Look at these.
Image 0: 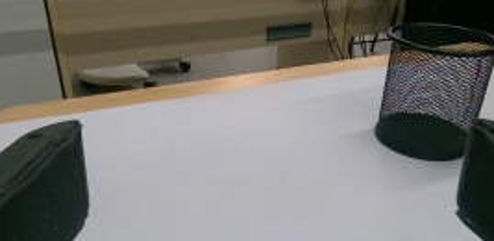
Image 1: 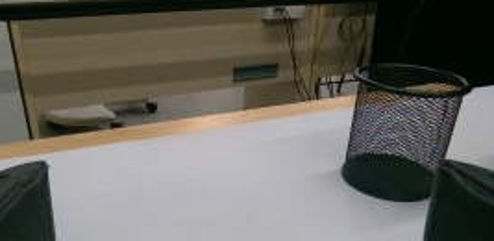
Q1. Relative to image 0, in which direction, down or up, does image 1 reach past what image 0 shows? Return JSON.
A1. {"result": "up"}

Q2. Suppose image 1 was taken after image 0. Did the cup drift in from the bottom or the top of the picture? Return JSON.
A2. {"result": "the top"}

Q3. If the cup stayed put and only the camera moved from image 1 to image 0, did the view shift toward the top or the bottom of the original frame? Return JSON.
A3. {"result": "the bottom"}

